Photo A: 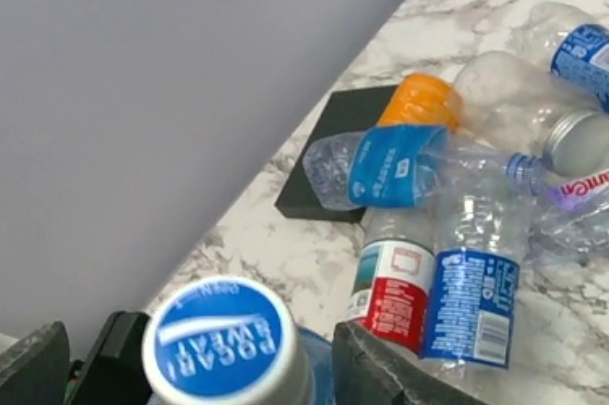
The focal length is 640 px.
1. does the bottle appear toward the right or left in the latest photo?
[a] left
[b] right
b
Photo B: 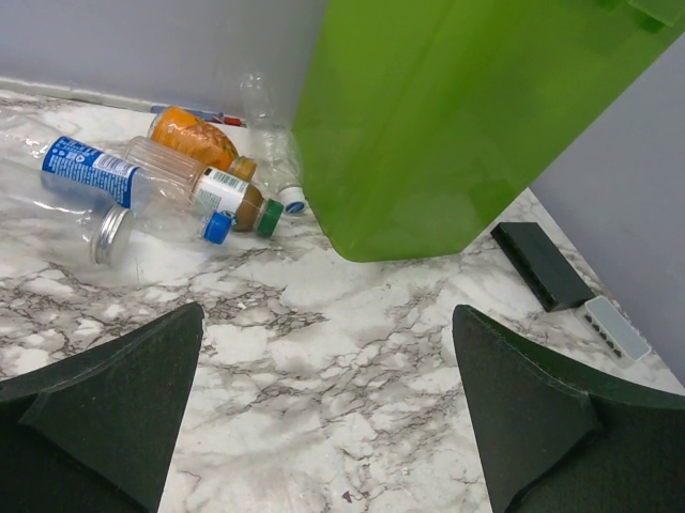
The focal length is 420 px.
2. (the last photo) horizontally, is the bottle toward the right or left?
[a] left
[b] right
a
